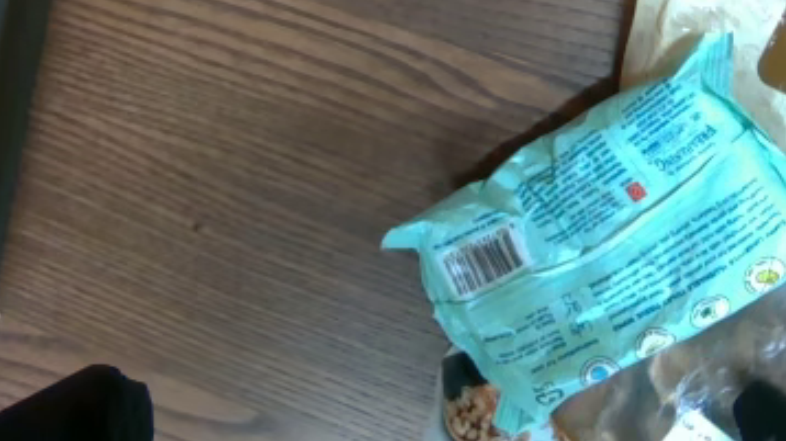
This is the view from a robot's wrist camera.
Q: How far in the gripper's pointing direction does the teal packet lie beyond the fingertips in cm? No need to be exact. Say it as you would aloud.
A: eleven centimetres
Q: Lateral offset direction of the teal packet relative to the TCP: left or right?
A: right
